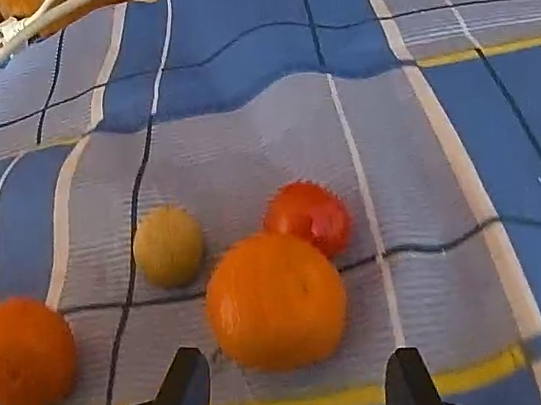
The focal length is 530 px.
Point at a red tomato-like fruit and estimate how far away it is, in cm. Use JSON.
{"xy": [307, 218], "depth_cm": 16.0}
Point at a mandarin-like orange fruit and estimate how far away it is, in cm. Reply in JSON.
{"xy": [277, 299], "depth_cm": 13.9}
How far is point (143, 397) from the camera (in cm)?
15.5
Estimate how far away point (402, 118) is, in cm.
21.2
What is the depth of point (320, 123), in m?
0.221
